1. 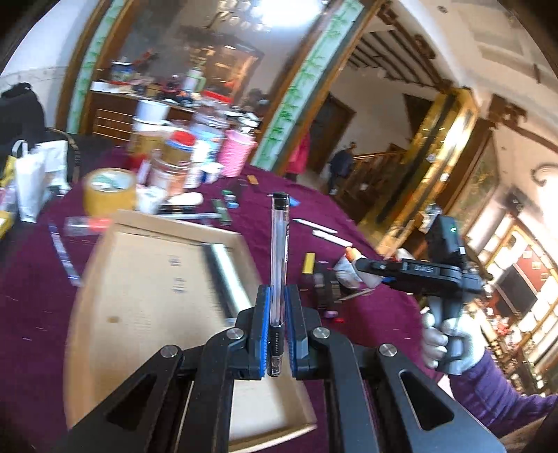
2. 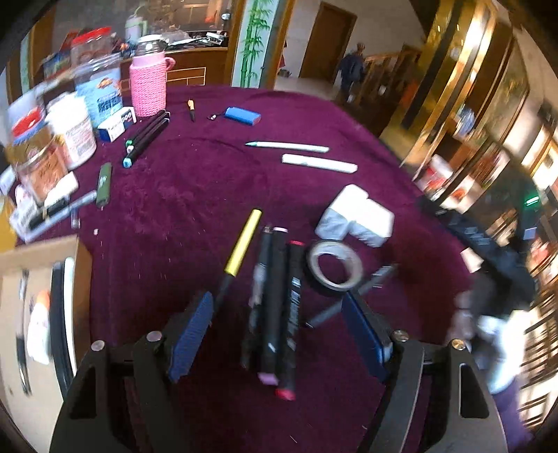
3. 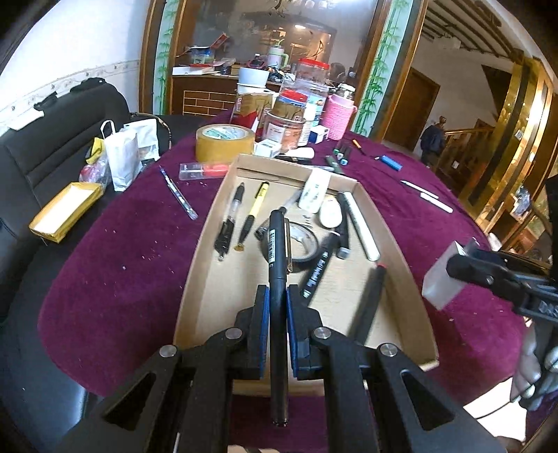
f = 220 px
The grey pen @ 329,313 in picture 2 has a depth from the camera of 18.3cm.
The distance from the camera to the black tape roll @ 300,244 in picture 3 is 24.4cm.
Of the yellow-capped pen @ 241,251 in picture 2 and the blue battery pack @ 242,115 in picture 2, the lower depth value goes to the yellow-capped pen.
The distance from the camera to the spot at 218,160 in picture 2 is 29.1cm.
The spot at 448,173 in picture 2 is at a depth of 174.9cm.
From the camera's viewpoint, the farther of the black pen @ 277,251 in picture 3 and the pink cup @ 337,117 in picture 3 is the pink cup.
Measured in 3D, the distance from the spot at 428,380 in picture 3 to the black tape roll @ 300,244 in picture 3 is 20.4cm.
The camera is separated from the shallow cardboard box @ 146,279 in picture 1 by 23.1cm.
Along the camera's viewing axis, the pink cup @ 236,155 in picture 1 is 59.3cm out.
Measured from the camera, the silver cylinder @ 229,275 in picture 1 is 29.8cm away.
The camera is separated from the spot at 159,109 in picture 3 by 126.1cm.
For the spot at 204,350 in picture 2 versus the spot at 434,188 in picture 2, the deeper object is the spot at 434,188 in picture 2.
